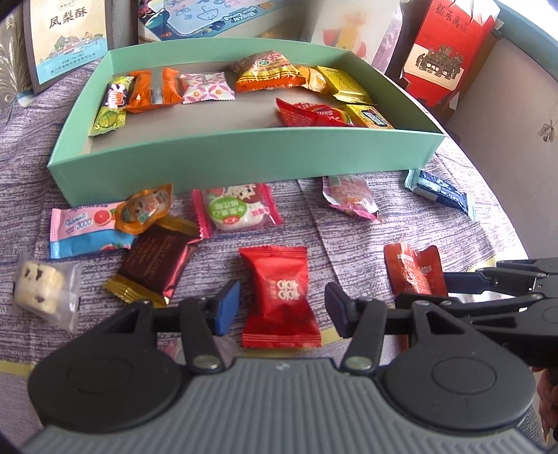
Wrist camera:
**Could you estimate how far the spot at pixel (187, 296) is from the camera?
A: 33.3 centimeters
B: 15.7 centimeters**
B

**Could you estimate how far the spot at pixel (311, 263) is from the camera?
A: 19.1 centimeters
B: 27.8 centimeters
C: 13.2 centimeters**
A

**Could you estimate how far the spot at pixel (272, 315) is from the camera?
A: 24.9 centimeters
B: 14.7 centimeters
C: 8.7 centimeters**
B

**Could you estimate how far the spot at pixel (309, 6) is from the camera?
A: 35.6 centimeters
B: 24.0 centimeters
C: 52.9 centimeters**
A

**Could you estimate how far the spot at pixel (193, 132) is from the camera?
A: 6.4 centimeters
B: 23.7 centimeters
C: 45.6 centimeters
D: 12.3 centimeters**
B

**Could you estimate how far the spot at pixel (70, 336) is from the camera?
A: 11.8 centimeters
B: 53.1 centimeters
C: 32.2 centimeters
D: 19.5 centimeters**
A

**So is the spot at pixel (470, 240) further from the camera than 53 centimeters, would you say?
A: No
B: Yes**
A

